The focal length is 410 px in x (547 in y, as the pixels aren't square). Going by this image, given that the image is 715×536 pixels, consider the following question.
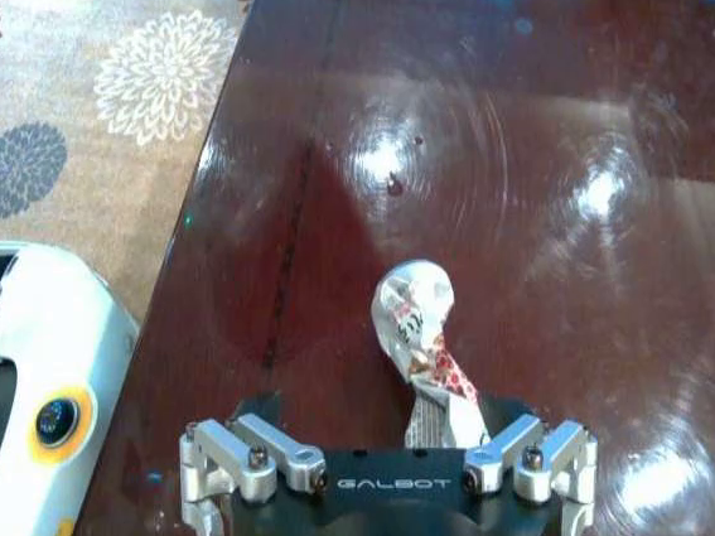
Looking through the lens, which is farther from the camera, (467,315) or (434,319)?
(467,315)

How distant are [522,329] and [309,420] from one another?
0.526 feet

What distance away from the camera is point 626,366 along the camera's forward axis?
286 mm

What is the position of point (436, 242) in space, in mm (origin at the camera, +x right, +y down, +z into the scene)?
(64, -15, 326)

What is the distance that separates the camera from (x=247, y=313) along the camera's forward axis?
0.989 ft

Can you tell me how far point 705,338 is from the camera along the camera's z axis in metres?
0.293

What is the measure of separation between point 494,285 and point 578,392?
0.259 feet

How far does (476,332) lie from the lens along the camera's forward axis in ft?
0.974

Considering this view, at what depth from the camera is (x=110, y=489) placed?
252 mm

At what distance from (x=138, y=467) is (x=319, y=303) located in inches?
5.59

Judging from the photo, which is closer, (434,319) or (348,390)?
(434,319)

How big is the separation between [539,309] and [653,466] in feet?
0.331

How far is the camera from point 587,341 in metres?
0.293

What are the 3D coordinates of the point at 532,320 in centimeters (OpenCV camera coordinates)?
(12.9, 2.9, 29.9)

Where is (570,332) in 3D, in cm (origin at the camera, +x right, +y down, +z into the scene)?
(15.6, 3.5, 29.6)

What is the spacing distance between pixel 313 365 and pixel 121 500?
132mm

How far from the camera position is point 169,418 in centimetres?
27.0

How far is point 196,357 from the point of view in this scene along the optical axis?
28.8cm

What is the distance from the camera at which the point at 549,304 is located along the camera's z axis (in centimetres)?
30.5
